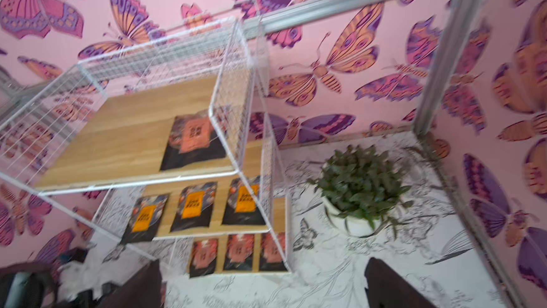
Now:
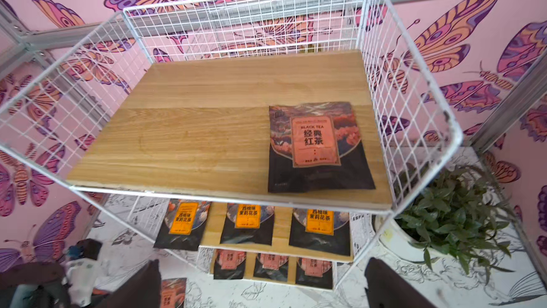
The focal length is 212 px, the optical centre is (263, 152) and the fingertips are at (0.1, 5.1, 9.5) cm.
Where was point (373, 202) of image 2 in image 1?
[222, 166]
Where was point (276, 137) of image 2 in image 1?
[173, 136]
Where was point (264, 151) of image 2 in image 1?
[165, 146]
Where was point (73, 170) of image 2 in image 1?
[41, 180]
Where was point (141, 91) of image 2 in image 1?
[94, 120]
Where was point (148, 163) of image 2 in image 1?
[89, 167]
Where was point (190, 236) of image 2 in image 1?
[147, 231]
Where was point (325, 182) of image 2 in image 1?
[195, 158]
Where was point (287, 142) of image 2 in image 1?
[179, 138]
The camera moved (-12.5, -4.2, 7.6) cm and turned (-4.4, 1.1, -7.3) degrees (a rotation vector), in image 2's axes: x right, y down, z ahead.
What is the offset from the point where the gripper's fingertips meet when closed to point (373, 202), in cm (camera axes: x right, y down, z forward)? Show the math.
Same point in image 1: (222, 166)
Lens distortion: small
Corrected for the turn = (222, 166) rotated by (4.4, -1.1, 7.3) degrees = (217, 144)
Shift in x = 217 - 373 = -156 px
Pixels from centre = 217 - 263 = -46 px
Depth = (focal length · move right - pixels from centre · move ahead) / shift = (212 · (-12.5) - (-46) · 7.6) / (-156) = (-2650 - (-349.6)) / (-156) = -2300.4 / (-156) = 14.7 cm
Right of the camera ≈ 7.7 cm
Down from the camera ≈ 3.3 cm
From the fingertips = (right, down, depth) - fingertips = (7.7, 3.3, 14.7) - (0.1, 5.1, 9.5) = (7.6, -1.8, 5.2) cm
Between the fingers? no
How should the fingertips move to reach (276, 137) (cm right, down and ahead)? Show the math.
Same point in image 1: (173, 136)
Lens distortion: small
Corrected for the turn = (173, 136) rotated by (4.4, -1.1, 7.3) degrees = (171, 107)
Shift in x = 171 - 276 = -105 px
Pixels from centre = 171 - 263 = -92 px
Depth = (focal length · move right - pixels from centre · move ahead) / shift = (212 · (-12.5) - (-92) · 7.6) / (-105) = (-2650 - (-699.2)) / (-105) = -1950.8 / (-105) = 18.6 cm
Right of the camera = (x - centre x) · depth / focal length = (276 - 263) · 18.6 / 212 = 1.1 cm
Down from the camera = (y - centre y) · depth / focal length = (137 - 152) · 18.6 / 212 = -1.3 cm
From the fingertips = (right, down, depth) - fingertips = (1.1, -1.3, 18.6) - (0.1, 5.1, 9.5) = (1.0, -6.4, 9.1) cm
Between the fingers? no
